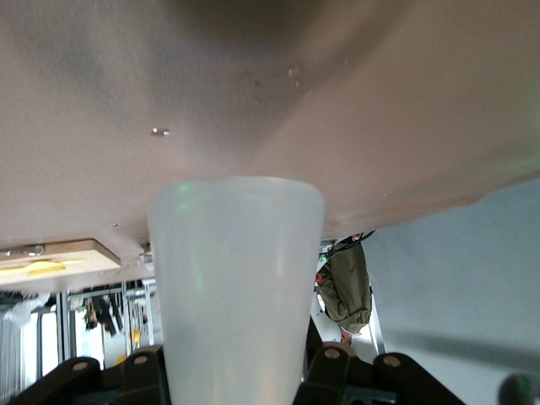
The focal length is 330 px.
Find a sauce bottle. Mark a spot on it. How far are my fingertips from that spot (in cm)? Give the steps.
Where the fingertips would meet: pixel (250, 322), depth: about 16.4 cm
Sauce bottle: pixel (232, 279), depth: about 10.2 cm
Forward = object depth - fingertip depth = 10.2 - 16.4 = -6.2 cm
Right of the fingertips: about -0.2 cm
Down from the fingertips: about -3.6 cm
Distance = sqrt(forward^2 + right^2 + down^2) = sqrt((-6.2)^2 + (-0.2)^2 + (-3.6)^2) = 7.2 cm
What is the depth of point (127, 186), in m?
0.280
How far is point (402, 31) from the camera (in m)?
0.140
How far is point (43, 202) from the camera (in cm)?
28.9
